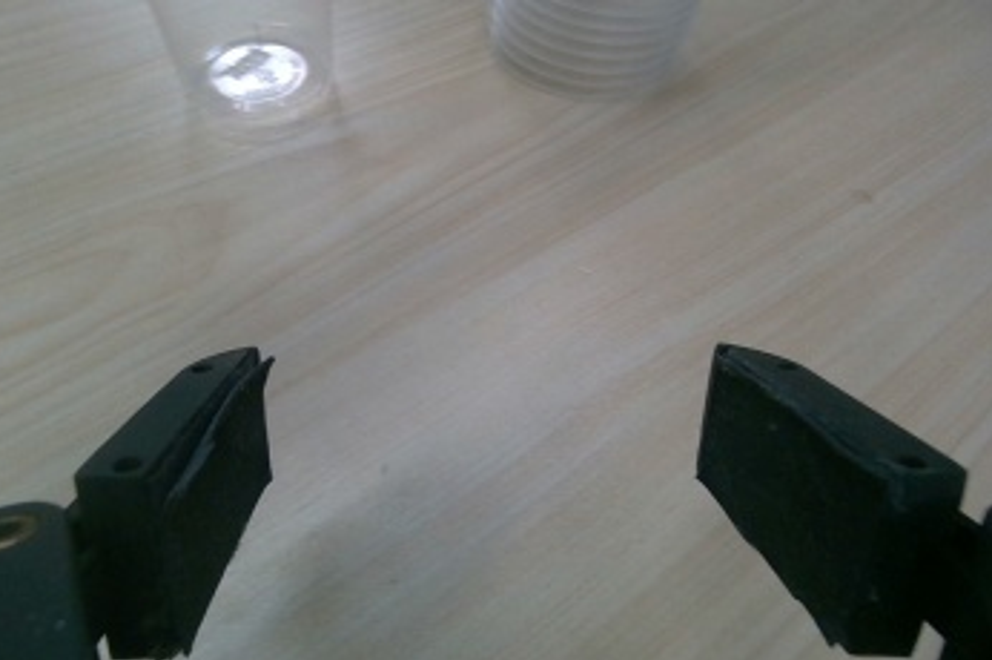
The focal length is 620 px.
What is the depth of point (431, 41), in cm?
22.6
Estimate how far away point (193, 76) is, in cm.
20.5
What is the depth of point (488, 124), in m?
0.204
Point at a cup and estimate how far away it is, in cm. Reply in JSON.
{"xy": [248, 47], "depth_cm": 20.4}
